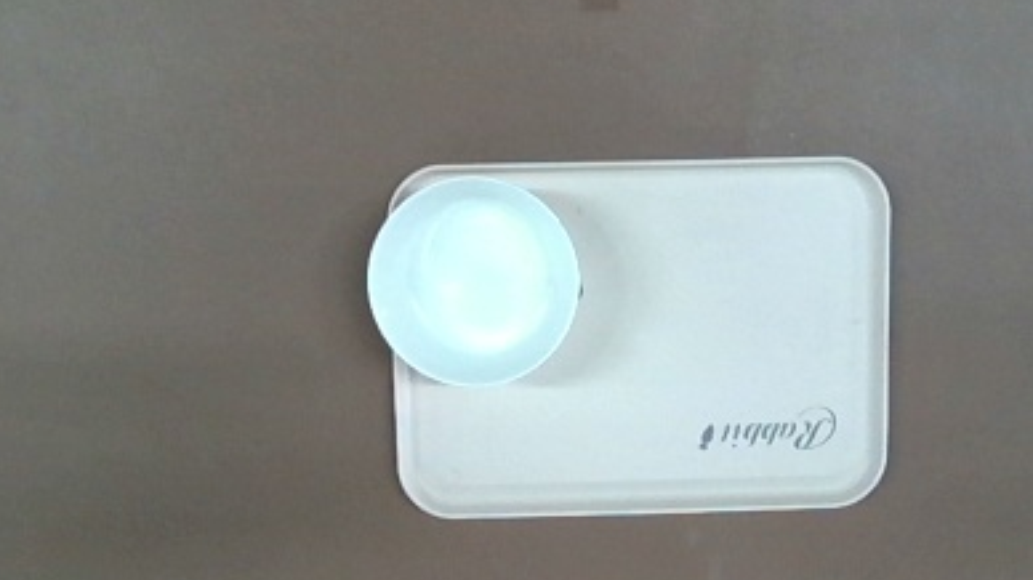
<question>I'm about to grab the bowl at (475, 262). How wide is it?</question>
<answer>Close to 12.0 centimeters.</answer>
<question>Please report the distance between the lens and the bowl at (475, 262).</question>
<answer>The depth is 61.6 centimeters.</answer>
